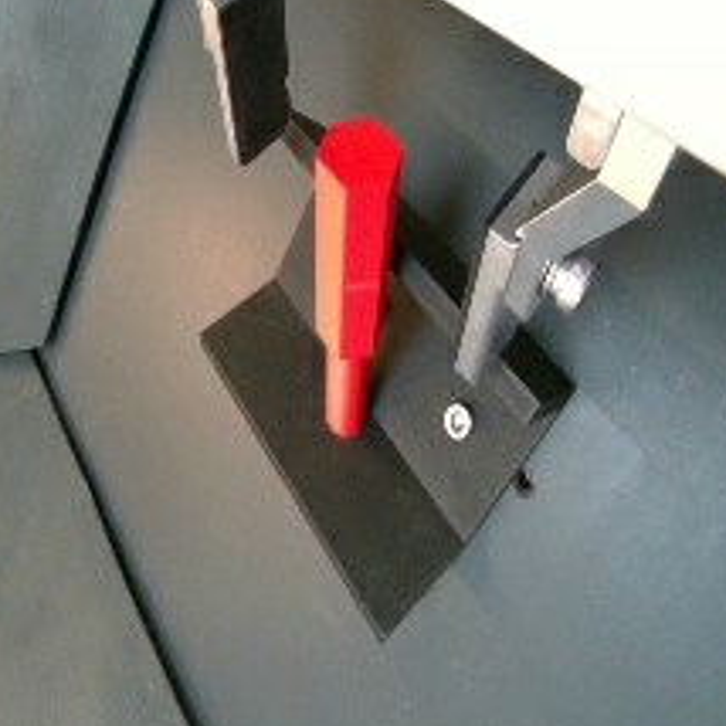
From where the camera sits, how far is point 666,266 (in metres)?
0.168

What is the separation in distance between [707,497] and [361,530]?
0.109 m

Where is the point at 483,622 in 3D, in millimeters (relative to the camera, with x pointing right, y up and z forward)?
(45, -72, 202)

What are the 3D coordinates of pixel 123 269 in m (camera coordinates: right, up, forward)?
(-0.147, 0.043, 0.315)

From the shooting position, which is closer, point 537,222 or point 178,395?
point 537,222

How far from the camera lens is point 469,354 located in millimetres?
131

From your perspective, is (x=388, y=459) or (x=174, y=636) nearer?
(x=388, y=459)

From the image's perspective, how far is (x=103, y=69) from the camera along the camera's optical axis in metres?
0.294

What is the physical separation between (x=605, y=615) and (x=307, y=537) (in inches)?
4.88

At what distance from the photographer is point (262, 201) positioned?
9.99 inches

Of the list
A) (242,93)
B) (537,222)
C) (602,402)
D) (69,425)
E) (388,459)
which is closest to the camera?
(537,222)

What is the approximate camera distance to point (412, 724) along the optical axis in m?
0.218

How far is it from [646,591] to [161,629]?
252 mm

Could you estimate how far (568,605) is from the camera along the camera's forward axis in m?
0.186

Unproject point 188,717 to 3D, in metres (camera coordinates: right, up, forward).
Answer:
(-0.098, -0.148, 0.293)

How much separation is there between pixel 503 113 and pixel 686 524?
11.7 cm

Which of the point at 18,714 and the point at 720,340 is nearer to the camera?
the point at 720,340

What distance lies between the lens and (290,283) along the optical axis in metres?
0.237

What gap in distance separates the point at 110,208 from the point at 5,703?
22.1cm

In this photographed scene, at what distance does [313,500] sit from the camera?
0.649 feet

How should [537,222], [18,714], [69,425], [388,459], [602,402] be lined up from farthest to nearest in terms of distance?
[69,425], [18,714], [388,459], [602,402], [537,222]

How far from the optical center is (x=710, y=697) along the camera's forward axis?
0.544 feet

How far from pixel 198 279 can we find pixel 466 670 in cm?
19.1
